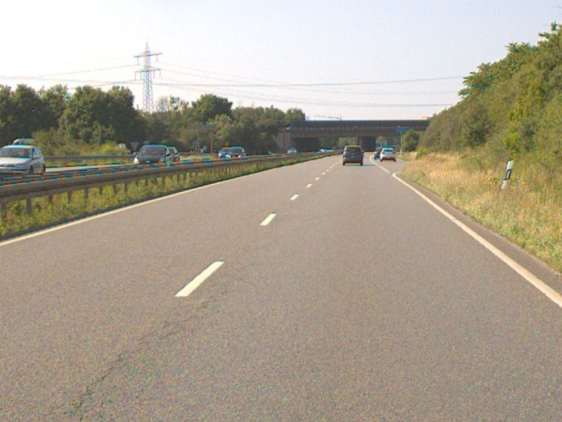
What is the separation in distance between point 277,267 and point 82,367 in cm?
750

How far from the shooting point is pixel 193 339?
10.4 m

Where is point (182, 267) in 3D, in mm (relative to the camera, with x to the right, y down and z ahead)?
(-1184, 655, 16219)

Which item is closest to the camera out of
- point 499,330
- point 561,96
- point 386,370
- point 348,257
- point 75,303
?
point 386,370

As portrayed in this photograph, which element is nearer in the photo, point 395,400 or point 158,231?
point 395,400

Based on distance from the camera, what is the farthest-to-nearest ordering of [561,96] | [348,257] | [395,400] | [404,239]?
1. [561,96]
2. [404,239]
3. [348,257]
4. [395,400]

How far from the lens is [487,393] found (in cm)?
810

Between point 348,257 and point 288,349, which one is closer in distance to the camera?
point 288,349

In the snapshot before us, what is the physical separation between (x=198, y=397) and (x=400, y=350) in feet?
7.28

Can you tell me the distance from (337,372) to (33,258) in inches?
378

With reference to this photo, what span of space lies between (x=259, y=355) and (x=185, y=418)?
2.13 metres

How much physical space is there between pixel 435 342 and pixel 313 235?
12.1 meters

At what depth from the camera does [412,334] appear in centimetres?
1056

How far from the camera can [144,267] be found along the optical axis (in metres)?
16.4

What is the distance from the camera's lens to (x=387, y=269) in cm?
1620

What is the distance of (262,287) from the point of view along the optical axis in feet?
46.4

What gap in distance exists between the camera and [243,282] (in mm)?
14621

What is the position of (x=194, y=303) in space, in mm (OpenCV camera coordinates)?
(-825, 833, 12813)

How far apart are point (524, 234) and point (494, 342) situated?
1030cm

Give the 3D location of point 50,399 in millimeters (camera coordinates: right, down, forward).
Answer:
(-1345, 1048, 7940)

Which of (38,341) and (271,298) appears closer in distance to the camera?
(38,341)

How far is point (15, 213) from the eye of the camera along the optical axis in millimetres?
27844

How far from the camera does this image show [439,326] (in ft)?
36.4
